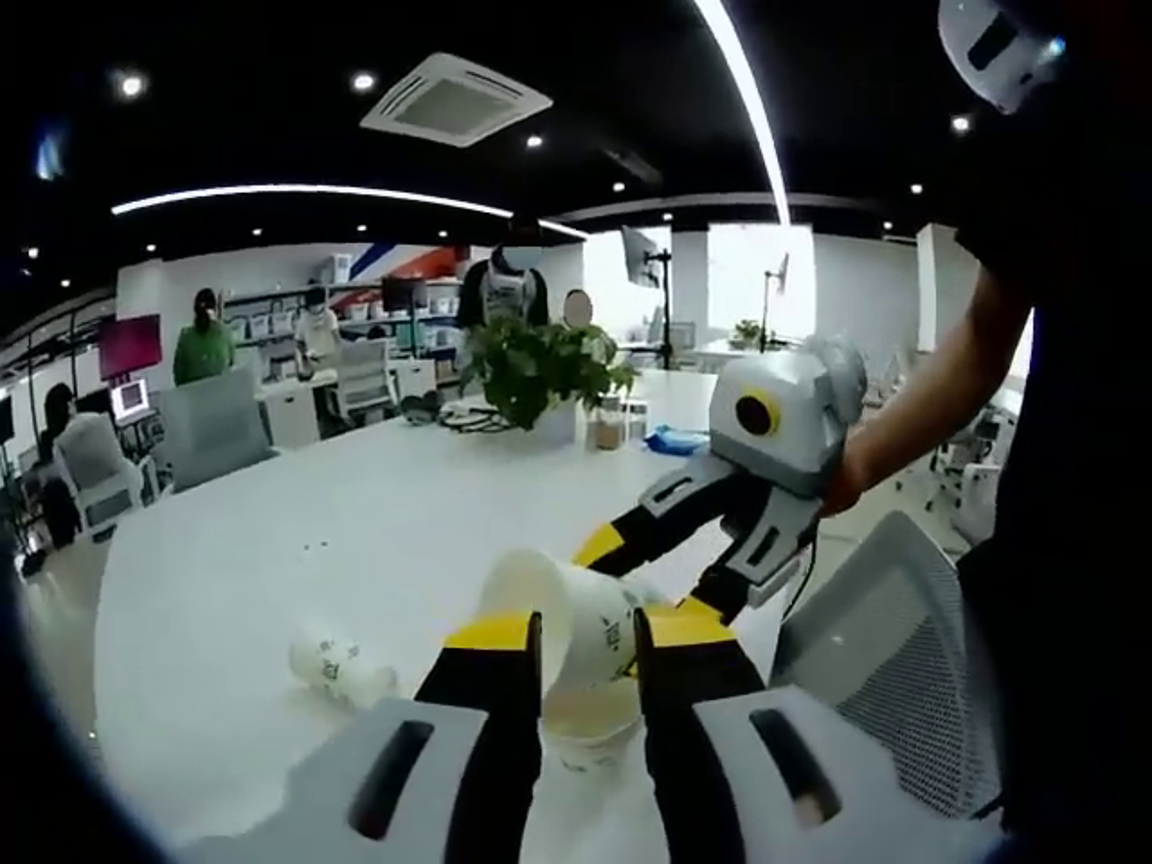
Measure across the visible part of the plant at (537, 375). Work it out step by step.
Real span: about 38.2 cm
Opposite edges: (467, 369), (630, 384)
Span in the image = sqrt((630 - 467)^2 + (384 - 369)^2) = 164 px
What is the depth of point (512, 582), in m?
0.152
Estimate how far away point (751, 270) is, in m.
4.828
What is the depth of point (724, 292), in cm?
511.6
